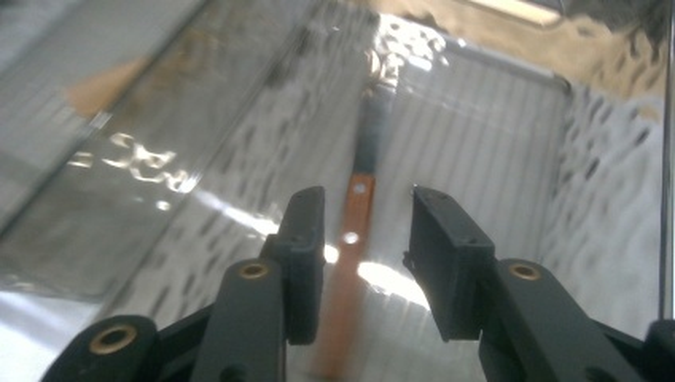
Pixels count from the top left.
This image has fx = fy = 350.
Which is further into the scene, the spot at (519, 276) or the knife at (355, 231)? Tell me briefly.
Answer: Probably the knife at (355, 231).
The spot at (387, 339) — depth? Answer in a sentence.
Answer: It's 6.6 in away.
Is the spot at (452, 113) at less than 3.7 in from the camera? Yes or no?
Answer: No
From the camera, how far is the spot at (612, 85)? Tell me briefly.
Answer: Roughly 7.5 in from the viewpoint.
